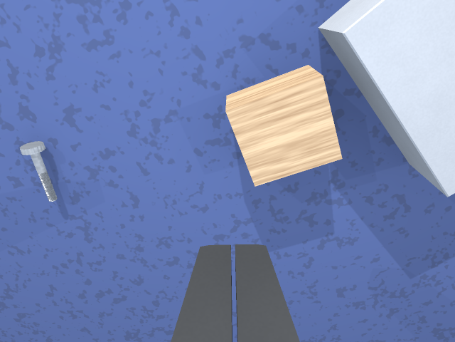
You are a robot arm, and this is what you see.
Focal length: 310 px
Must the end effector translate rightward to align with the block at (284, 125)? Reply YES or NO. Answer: YES
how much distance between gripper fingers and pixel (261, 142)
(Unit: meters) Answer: 0.051
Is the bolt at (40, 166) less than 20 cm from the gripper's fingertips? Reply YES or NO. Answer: YES
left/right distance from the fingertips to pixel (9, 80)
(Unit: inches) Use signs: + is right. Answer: -3.7
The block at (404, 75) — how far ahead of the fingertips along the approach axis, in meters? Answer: 0.041
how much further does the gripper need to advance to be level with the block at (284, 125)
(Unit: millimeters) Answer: 48
